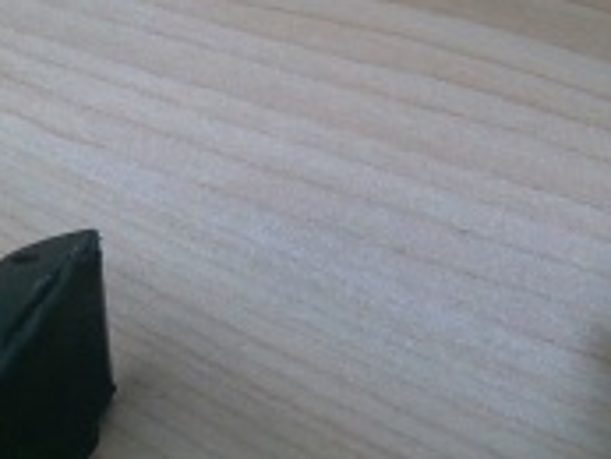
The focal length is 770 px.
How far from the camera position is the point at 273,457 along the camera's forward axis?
0.100 m

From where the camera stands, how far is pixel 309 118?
126mm

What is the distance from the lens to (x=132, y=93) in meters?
0.129

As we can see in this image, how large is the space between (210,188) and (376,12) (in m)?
0.046

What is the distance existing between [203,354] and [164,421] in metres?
0.010

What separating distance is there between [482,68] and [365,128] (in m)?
0.024

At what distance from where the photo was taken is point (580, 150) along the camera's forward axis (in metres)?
0.122

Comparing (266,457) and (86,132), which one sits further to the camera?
(86,132)

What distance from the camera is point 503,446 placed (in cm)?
10.0

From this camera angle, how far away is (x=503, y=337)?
10.7cm

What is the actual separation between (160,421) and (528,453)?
0.048 m

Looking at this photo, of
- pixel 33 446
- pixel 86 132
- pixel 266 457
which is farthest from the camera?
pixel 86 132

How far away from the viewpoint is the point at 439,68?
0.131 meters

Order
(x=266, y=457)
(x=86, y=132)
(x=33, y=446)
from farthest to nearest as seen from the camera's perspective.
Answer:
1. (x=86, y=132)
2. (x=266, y=457)
3. (x=33, y=446)

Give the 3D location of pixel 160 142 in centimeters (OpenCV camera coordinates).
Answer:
(-2.3, -1.4, 12.4)

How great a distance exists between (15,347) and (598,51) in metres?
0.109

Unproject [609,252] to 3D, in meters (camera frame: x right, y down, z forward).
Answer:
(0.045, 0.003, 0.114)

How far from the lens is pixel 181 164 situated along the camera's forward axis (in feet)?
0.401

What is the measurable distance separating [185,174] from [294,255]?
23mm

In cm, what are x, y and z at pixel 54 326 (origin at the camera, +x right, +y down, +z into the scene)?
(-2.4, 0.9, 7.4)

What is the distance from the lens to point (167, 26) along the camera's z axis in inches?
5.37

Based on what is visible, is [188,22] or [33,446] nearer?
[33,446]

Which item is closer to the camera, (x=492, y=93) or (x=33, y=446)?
(x=33, y=446)
